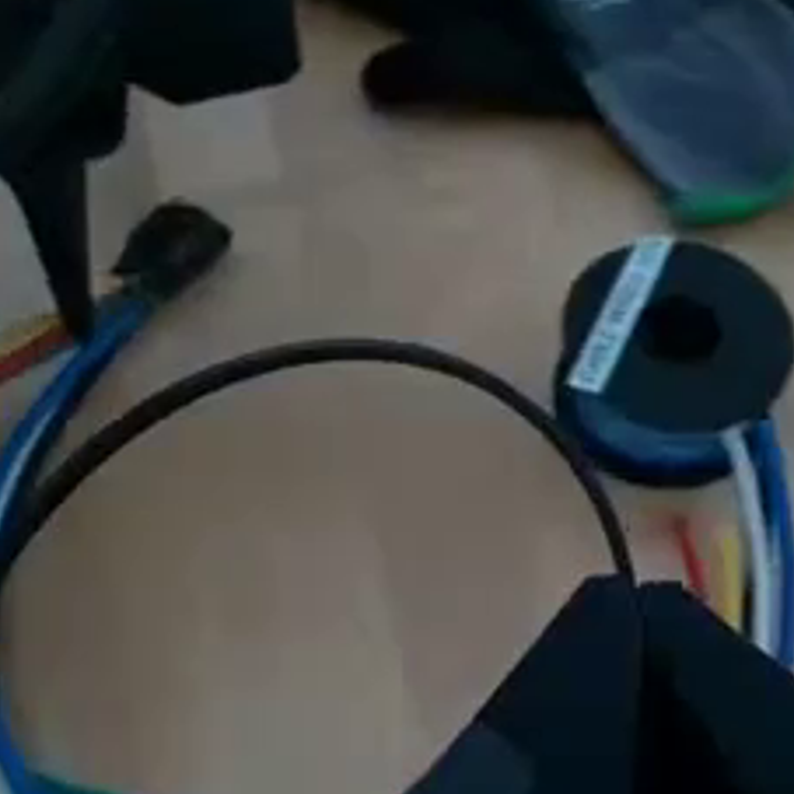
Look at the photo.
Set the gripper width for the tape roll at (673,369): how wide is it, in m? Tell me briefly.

Side to side, the width of the tape roll at (673,369) is about 0.066 metres.

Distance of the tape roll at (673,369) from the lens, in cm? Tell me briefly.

Looking through the camera, the tape roll at (673,369) is about 33.1 centimetres away.

